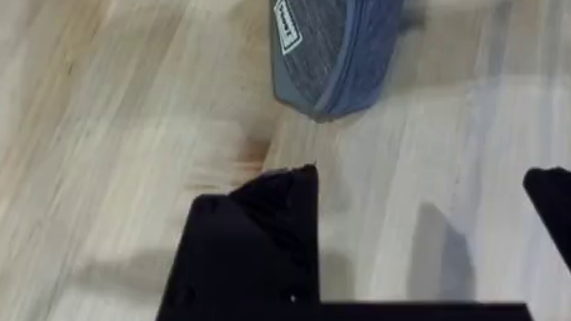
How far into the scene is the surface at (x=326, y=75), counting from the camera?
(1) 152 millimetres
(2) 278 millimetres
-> 2
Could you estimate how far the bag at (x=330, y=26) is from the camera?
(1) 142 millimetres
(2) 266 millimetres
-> 2
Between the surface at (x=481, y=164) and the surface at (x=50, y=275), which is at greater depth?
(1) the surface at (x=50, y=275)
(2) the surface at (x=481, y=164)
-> 2
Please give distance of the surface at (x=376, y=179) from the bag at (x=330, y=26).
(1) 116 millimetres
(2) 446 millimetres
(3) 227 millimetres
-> 1
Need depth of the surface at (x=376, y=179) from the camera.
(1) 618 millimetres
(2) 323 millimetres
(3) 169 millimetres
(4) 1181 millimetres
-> 2
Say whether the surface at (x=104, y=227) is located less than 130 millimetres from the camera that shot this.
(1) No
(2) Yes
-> 1
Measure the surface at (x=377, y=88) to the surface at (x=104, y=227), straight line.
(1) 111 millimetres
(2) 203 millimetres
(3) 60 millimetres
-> 2
